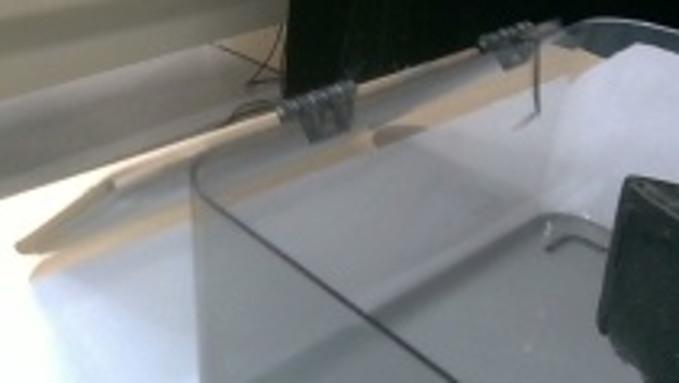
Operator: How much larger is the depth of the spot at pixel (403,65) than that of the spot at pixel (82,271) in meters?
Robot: 1.27 metres behind.
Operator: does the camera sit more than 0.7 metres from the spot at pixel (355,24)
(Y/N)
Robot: Y
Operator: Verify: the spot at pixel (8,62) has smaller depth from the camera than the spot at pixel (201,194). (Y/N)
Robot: N
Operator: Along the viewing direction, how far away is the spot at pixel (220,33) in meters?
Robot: I'd say 1.70 metres.
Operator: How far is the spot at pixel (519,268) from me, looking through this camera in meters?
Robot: Depth: 0.33 metres.
